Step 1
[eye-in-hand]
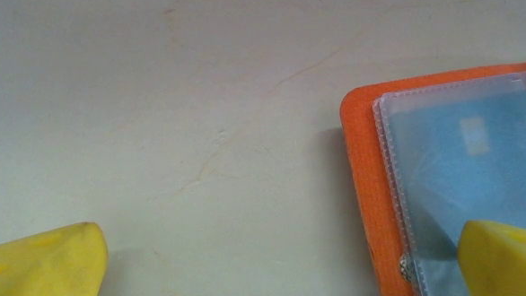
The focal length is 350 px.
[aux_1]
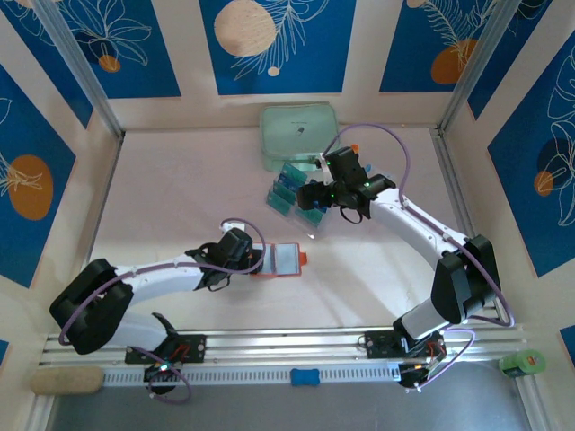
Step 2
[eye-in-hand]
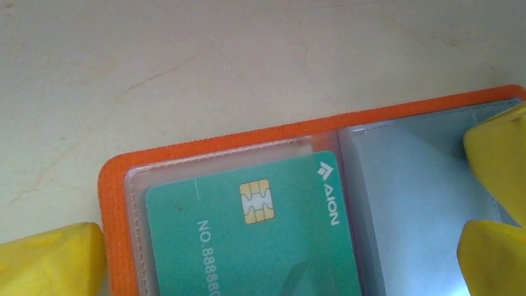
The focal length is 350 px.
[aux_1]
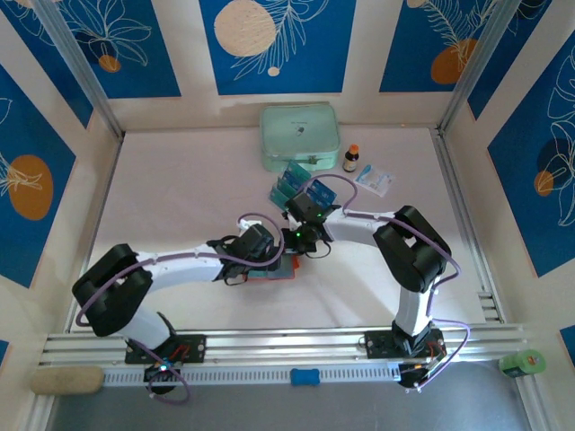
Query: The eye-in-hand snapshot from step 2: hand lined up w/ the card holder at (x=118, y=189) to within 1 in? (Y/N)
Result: N
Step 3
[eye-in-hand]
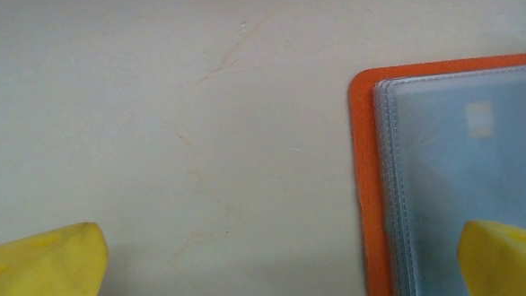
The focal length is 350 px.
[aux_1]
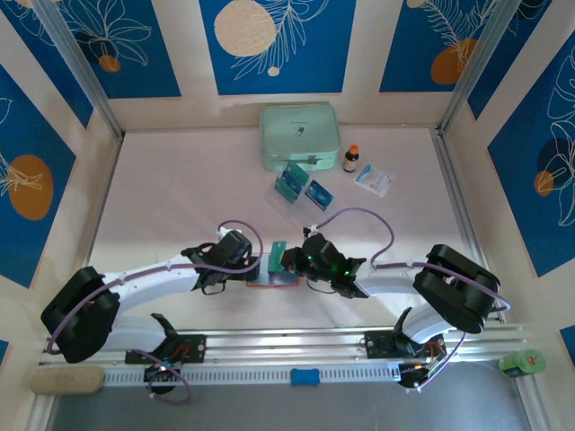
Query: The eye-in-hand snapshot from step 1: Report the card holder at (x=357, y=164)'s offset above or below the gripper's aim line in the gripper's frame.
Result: Up 0.6 in
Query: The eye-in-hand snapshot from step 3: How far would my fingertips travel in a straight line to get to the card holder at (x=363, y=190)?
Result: 1.4 in
